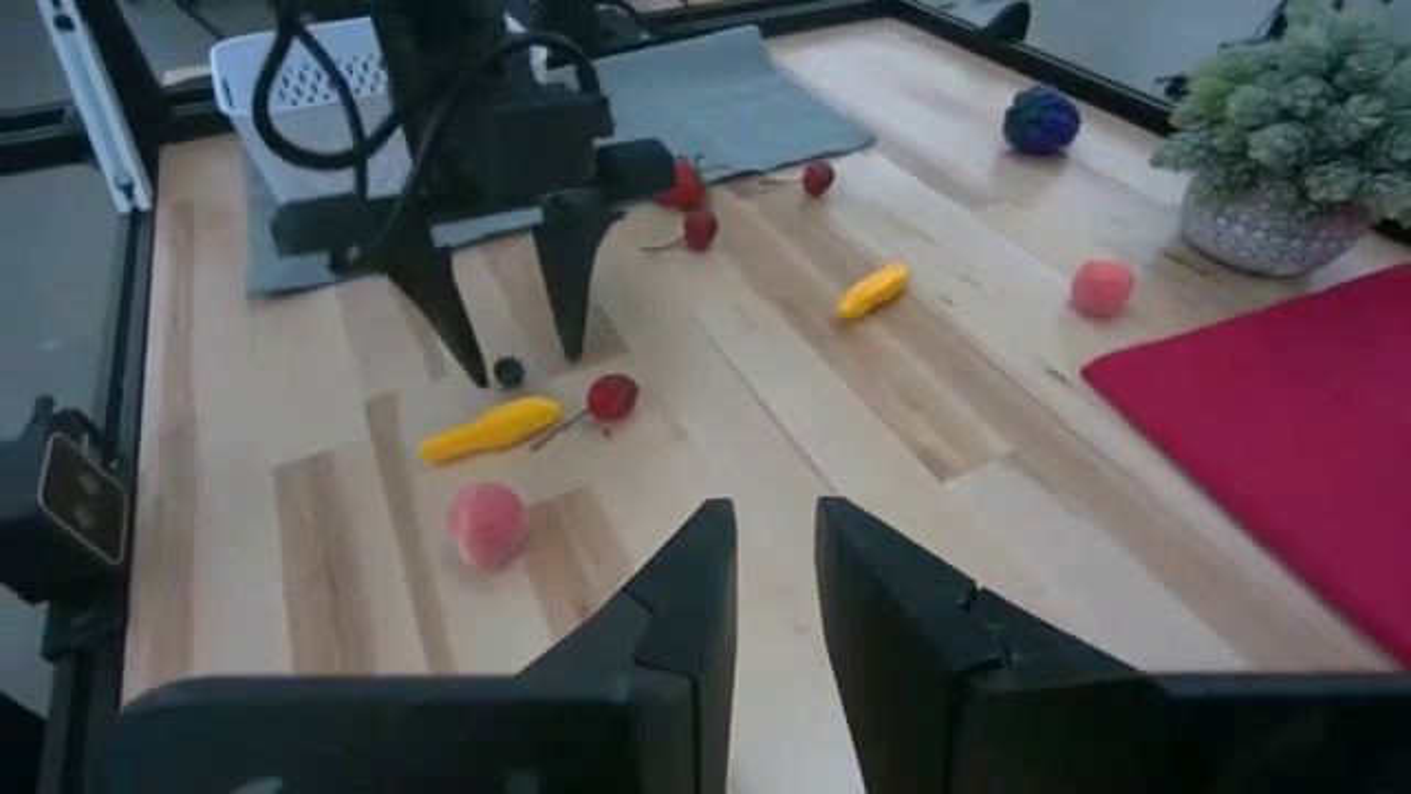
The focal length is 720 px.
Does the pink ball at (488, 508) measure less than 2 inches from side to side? Yes.
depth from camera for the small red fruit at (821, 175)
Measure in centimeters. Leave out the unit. 49.2
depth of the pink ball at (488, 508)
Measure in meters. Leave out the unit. 0.274
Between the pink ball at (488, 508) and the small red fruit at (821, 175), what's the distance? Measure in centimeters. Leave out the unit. 33.6
